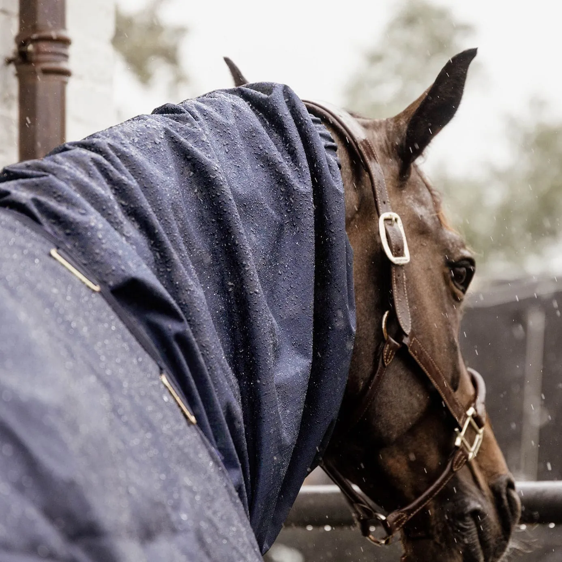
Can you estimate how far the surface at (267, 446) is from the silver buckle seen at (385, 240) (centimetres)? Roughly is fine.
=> 29
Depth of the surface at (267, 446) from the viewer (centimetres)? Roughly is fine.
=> 101
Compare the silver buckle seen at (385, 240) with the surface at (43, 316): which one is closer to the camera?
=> surface at (43, 316)
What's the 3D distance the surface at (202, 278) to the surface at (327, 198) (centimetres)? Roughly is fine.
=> 18
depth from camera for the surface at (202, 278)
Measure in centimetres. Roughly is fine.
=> 99
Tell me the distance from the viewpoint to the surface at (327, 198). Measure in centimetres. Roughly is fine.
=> 109
